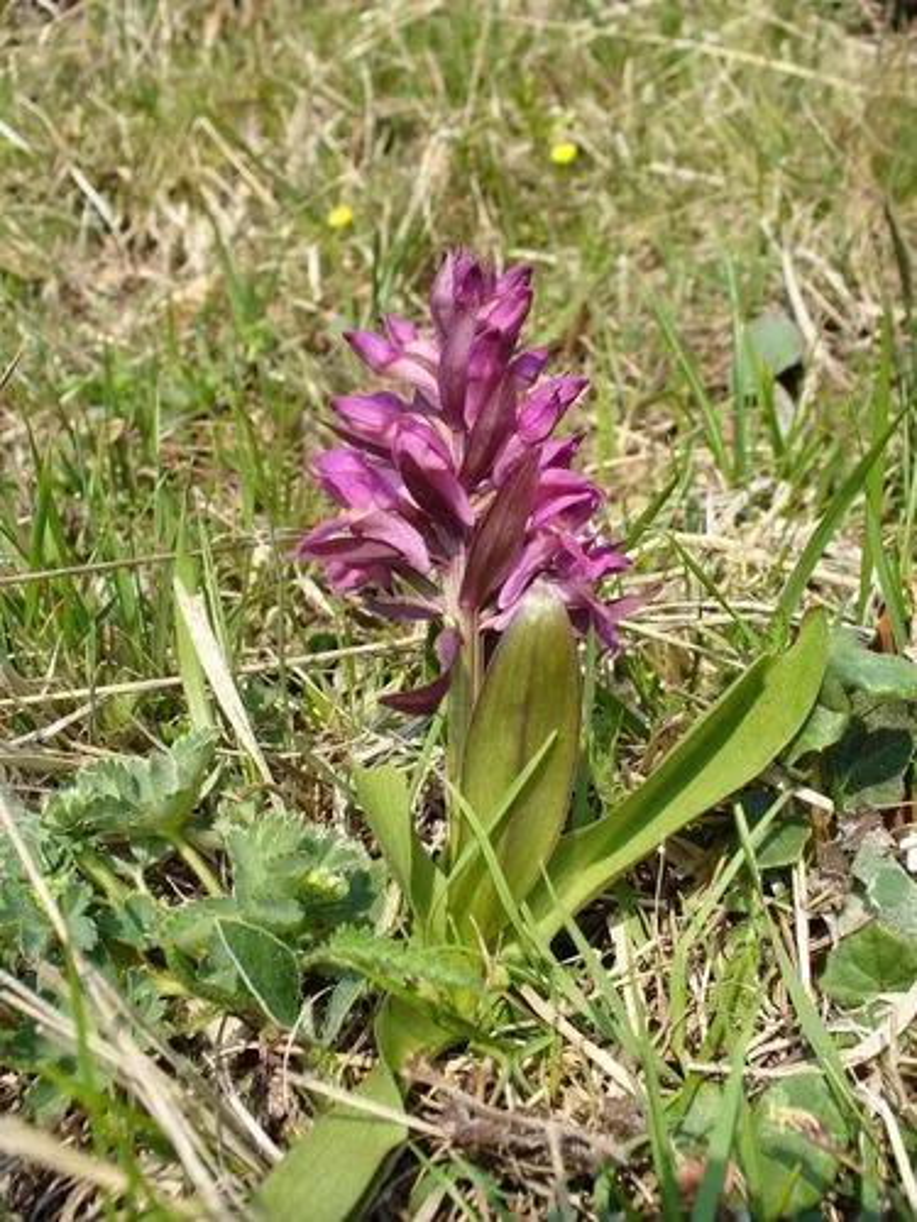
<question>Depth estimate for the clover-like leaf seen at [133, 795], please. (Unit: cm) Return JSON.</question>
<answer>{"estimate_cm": 33}</answer>
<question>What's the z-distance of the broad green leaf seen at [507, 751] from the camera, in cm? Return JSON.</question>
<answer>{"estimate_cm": 32}</answer>
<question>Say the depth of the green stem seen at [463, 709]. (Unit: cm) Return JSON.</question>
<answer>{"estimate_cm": 33}</answer>
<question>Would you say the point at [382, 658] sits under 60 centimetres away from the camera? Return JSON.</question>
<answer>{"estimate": true}</answer>
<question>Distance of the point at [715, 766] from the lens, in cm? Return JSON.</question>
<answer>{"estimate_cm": 32}</answer>
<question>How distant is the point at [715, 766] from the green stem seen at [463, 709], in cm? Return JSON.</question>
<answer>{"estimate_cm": 4}</answer>
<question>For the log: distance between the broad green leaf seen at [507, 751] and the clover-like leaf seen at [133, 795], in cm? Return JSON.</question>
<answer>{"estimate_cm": 6}</answer>
